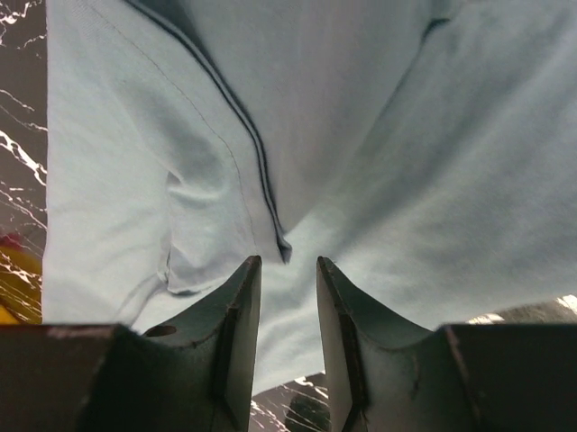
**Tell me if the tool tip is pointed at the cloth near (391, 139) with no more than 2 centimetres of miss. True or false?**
False

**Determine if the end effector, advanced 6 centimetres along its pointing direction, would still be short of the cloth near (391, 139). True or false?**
False

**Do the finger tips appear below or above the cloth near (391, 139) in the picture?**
Below

